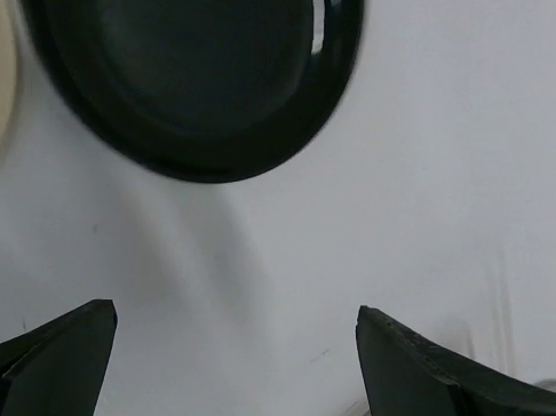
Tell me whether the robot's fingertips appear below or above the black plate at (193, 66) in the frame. below
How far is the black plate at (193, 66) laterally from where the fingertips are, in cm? 2 centimetres to the left
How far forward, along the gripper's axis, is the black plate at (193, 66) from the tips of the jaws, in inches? around 4 inches
